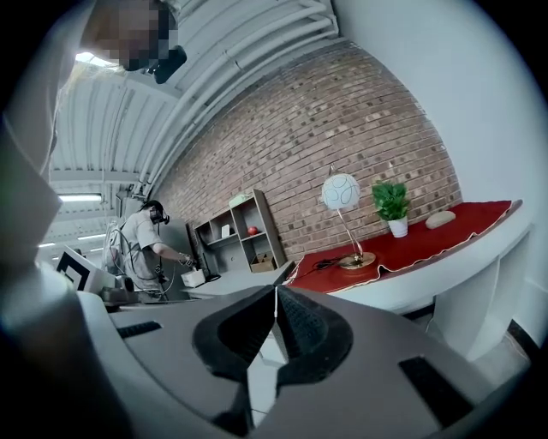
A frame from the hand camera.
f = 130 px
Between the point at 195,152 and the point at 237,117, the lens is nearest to the point at 237,117.
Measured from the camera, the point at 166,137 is 48.5 in away.
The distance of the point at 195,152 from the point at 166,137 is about 18.6 in.
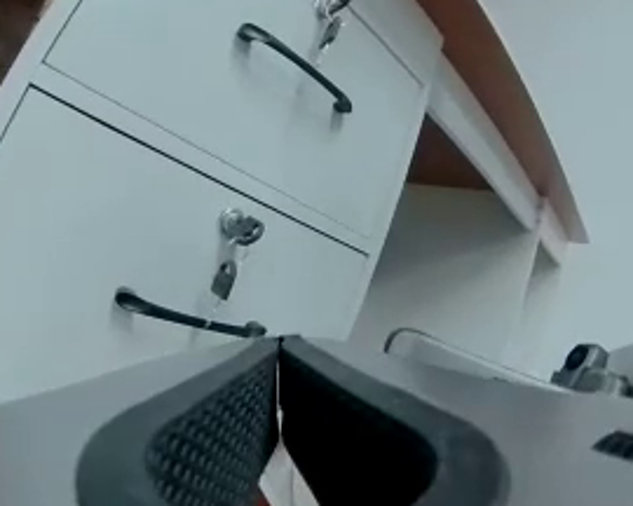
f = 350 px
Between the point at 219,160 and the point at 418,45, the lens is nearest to the point at 219,160.
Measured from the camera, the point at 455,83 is 16.3 in away.
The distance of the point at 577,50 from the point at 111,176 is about 63.5 in.
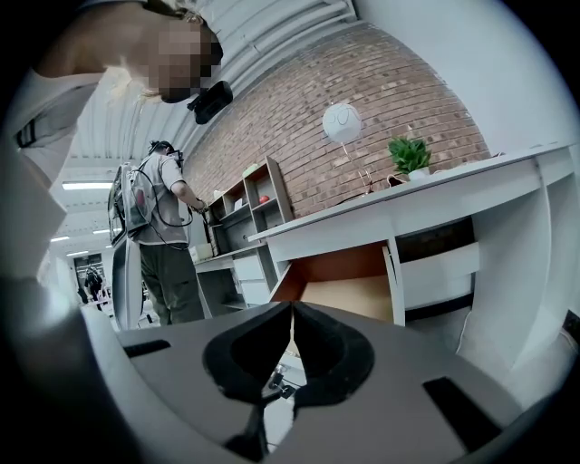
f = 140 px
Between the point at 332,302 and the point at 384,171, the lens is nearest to the point at 332,302.
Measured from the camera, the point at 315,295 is 15.4 in away.
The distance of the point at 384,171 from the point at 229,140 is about 60.7 in.
